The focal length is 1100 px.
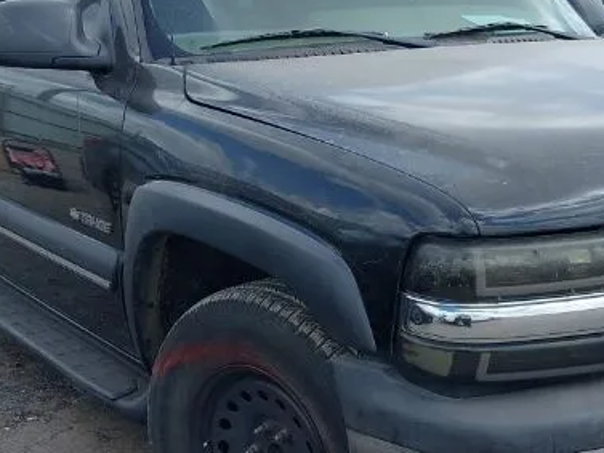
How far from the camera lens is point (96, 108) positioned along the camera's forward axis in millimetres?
3260

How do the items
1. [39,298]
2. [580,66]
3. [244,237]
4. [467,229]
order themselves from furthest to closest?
[39,298], [580,66], [244,237], [467,229]

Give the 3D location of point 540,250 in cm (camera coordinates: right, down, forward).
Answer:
(48, 5, 220)

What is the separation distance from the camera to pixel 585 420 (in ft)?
7.16

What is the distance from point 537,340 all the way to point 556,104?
28.5 inches

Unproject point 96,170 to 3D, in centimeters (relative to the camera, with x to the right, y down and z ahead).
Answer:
(-59, -16, 328)

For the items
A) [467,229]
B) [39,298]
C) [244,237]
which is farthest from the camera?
[39,298]

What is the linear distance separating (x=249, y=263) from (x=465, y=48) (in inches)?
45.1

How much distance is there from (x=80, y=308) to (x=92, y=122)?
2.27 ft

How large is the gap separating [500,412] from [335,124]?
30.6 inches

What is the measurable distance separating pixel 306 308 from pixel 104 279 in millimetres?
1077

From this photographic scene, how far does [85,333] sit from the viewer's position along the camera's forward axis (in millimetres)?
3739

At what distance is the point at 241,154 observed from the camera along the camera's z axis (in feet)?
8.70

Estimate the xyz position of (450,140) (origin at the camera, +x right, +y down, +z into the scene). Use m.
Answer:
(0.33, -0.19, 2.42)

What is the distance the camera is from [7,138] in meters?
3.87

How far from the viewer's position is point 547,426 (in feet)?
7.10

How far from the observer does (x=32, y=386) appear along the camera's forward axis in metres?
4.50

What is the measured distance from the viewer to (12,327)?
4.01m

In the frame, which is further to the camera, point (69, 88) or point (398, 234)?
point (69, 88)

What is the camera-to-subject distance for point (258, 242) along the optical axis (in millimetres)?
2518

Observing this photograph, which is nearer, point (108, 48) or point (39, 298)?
point (108, 48)

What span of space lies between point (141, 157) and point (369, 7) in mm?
900

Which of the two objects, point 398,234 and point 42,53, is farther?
point 42,53
